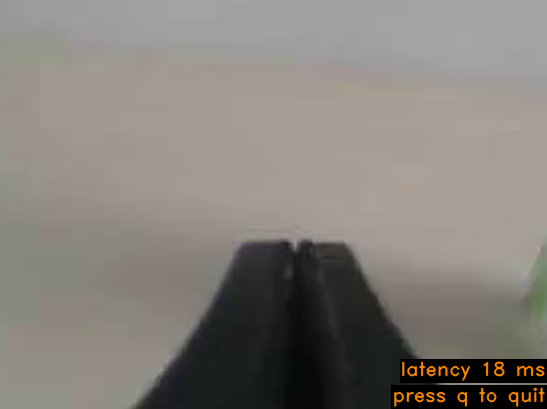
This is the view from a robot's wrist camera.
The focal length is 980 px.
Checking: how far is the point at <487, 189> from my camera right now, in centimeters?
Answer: 55.9cm.
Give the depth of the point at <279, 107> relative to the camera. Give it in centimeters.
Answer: 61.8cm.
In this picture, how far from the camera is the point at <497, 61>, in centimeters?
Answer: 70.2cm.
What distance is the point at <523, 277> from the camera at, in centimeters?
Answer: 49.4cm.
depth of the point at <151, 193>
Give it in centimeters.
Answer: 52.6cm.
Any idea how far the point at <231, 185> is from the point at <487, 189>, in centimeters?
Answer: 14.5cm.
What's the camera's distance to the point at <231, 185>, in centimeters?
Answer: 54.0cm.
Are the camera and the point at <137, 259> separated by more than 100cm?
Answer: No.
